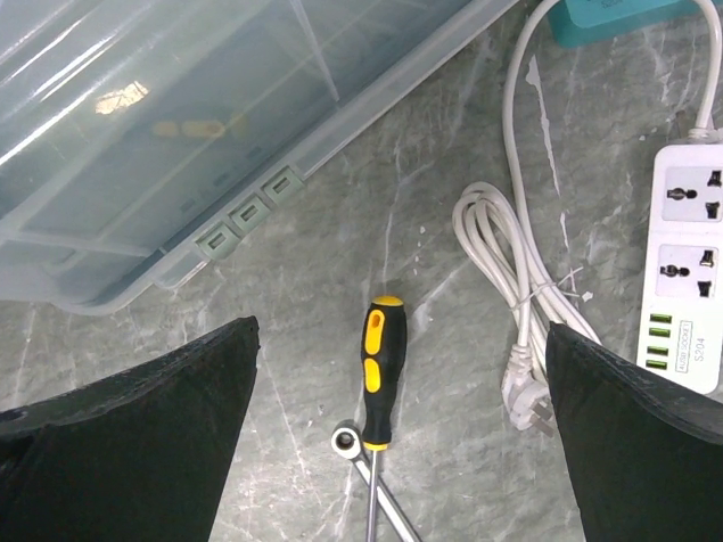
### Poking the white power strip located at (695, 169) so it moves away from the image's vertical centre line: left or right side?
left

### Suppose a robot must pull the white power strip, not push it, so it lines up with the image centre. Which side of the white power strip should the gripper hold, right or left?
left

